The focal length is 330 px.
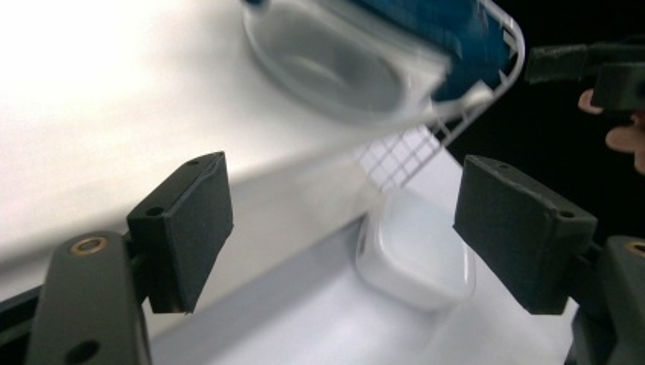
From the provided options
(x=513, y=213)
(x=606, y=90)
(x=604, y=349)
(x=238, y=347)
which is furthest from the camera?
(x=238, y=347)

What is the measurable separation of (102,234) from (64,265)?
0.035 feet

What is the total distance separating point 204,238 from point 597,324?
0.09 m

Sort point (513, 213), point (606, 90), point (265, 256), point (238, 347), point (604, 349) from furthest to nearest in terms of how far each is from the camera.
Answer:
point (265, 256) > point (238, 347) > point (606, 90) > point (513, 213) > point (604, 349)

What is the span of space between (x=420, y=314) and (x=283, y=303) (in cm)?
16.4

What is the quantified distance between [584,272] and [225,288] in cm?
28.1

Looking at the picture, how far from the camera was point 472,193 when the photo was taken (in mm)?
99

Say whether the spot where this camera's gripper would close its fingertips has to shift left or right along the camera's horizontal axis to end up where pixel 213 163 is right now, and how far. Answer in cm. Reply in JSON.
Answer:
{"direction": "left", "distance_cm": 3.6}

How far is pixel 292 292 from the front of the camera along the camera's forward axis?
1.071 ft

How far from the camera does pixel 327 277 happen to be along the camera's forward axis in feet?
1.16

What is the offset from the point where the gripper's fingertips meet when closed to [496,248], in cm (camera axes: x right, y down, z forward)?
(4.3, 2.3, -1.8)

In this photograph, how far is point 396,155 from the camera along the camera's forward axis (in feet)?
1.73

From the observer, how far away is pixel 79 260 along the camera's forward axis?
64 mm

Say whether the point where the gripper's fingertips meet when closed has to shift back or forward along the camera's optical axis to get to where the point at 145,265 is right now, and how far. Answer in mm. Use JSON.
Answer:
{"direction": "back", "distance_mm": 36}

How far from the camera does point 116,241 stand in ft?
0.23

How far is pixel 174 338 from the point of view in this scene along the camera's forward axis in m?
0.26

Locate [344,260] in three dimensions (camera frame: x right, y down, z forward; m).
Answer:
(0.025, 0.088, 0.374)

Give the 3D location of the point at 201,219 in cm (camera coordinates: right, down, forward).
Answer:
(-3.1, 1.0, 8.5)

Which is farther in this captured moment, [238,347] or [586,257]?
[238,347]

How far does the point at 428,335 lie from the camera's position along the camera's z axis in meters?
0.36

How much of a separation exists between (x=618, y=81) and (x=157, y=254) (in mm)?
231

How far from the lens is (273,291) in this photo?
31.9 cm

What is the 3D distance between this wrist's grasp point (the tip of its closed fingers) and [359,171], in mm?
356

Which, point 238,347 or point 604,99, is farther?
point 238,347

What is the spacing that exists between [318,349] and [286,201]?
155 millimetres

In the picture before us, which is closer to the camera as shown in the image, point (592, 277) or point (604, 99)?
point (592, 277)

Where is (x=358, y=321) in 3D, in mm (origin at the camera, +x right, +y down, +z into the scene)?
(36, 142, 338)
